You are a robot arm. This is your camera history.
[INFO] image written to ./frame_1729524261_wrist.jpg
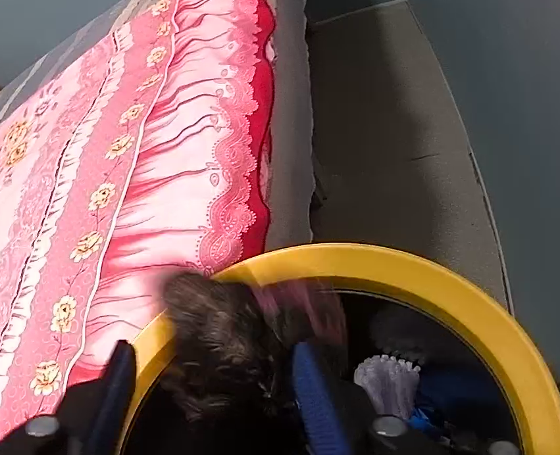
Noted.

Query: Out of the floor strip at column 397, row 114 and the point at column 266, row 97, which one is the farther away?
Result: the floor strip at column 397, row 114
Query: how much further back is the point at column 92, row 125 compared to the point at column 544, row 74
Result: 12.9 inches
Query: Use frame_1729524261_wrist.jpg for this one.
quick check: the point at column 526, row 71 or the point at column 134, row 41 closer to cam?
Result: the point at column 526, row 71
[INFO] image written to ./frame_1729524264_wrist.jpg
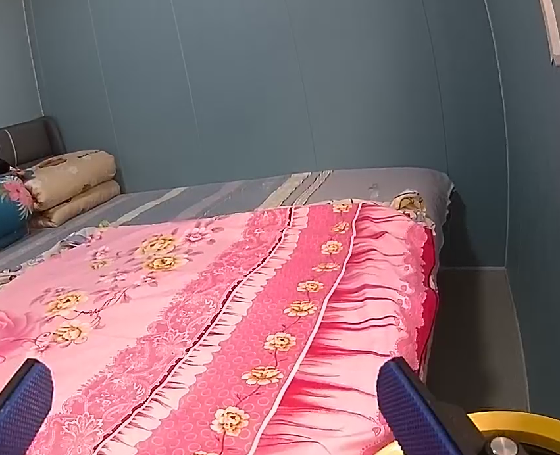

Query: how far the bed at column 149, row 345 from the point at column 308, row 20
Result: 60.2 inches
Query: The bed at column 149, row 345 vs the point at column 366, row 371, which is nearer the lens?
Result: the point at column 366, row 371
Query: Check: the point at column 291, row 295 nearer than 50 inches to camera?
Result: yes
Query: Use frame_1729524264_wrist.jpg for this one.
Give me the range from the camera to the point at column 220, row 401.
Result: 19.4 inches
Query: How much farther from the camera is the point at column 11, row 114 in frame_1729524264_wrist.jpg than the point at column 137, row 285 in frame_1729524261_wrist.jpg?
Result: 71.3 inches
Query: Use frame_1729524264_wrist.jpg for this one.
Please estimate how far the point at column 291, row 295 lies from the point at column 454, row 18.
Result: 54.1 inches
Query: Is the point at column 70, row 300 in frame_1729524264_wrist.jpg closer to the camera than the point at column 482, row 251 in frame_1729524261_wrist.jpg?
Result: no
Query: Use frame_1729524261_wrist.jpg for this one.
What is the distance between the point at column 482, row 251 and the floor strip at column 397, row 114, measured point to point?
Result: 18.8 inches
